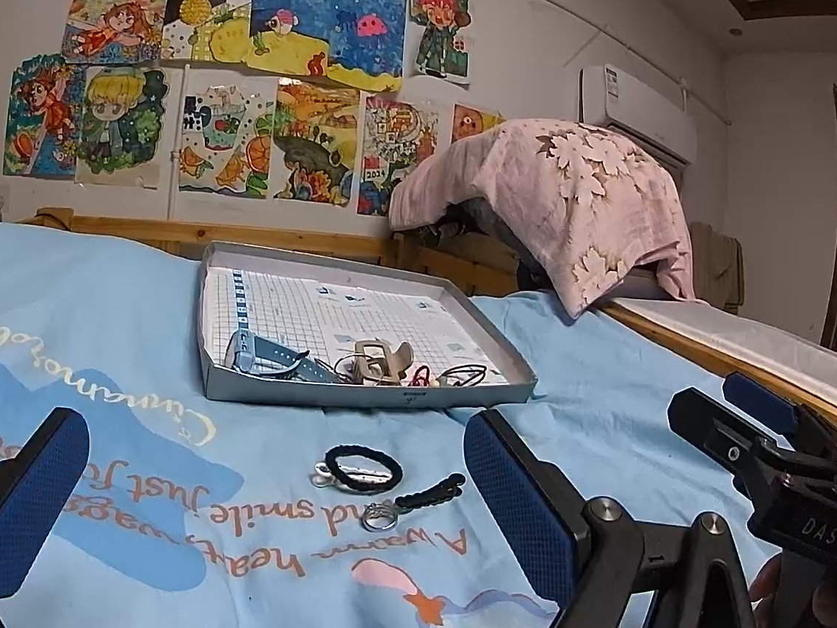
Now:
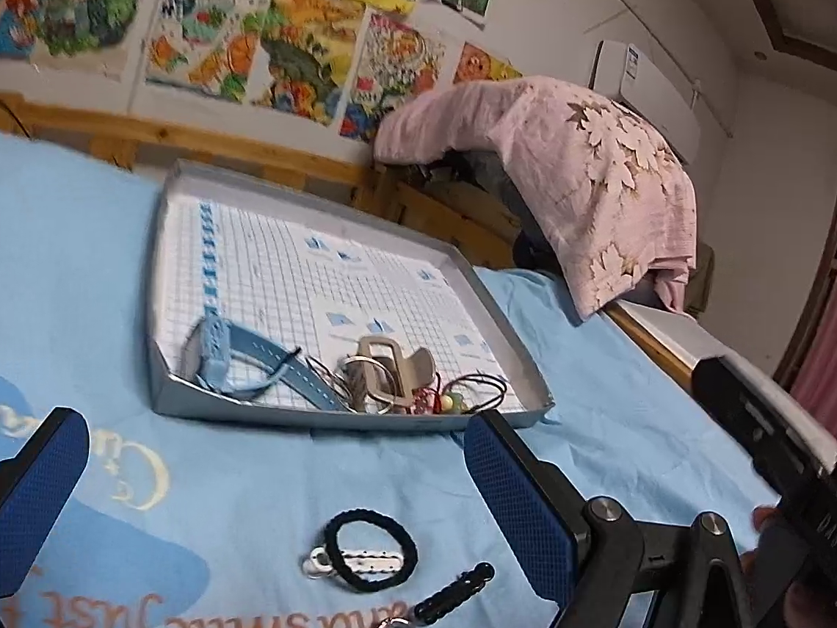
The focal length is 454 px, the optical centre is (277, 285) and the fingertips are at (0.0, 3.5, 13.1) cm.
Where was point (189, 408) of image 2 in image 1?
[230, 393]
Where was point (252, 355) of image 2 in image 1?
[275, 357]
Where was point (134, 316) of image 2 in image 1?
[190, 343]
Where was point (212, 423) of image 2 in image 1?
[248, 403]
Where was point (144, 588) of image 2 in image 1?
[196, 483]
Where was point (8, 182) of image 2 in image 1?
[84, 259]
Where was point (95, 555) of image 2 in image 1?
[164, 462]
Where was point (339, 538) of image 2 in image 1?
[339, 462]
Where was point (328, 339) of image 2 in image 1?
[335, 351]
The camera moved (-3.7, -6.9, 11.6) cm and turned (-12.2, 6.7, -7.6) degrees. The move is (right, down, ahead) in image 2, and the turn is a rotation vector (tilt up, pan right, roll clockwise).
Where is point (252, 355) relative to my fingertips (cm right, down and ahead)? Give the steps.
Match in image 1: (275, 357)
Lens distortion: small
Corrected for the turn = (275, 357) rotated by (12.2, -6.7, 7.6) degrees = (219, 256)
Parallax in y = 256 − 355 = -99 px
Pixels from centre = 256 − 285 = -29 px
Depth = (focal length × move down − pixels from centre × move ahead) / parallax = (454 × (-6.9) − (-29) × 11.6) / (-99) = (-3132.6 − (-336.4)) / (-99) = -2796.2 / (-99) = 28.2 cm
Right of the camera = (x − centre x) × depth / focal length = (252 − 277) × 28.2 / 454 = -1.6 cm
Down from the camera = (y − centre y) × depth / focal length = (355 − 285) × 28.2 / 454 = 4.3 cm
From the fingertips = (right, down, depth) − fingertips = (-1.6, 4.3, 28.2) − (0.0, 3.5, 13.1) = (-1.6, 0.8, 15.1) cm
Between the fingers? no
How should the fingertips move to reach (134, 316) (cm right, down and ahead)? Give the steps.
Match in image 1: (190, 343)
Lens distortion: small
Corrected for the turn = (190, 343) rotated by (12.2, -6.7, 7.6) degrees = (133, 230)
Parallax in y = 230 − 316 = -86 px
Pixels from centre = 230 − 285 = -55 px
Depth = (focal length × move down − pixels from centre × move ahead) / parallax = (454 × (-6.9) − (-55) × 11.6) / (-86) = (-3132.6 − (-638)) / (-86) = -2494.6 / (-86) = 29.0 cm
Right of the camera ≈ -9.5 cm
Down from the camera ≈ 2.1 cm
From the fingertips = (right, down, depth) − fingertips = (-9.5, 2.1, 29.0) − (0.0, 3.5, 13.1) = (-9.5, -1.4, 15.9) cm
Between the fingers? no
